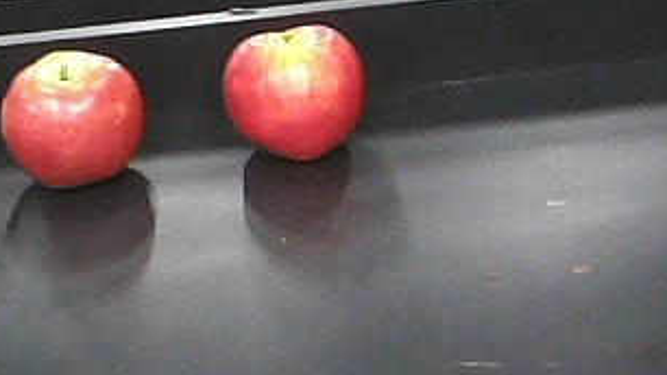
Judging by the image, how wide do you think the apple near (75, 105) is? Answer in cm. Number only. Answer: 9.7
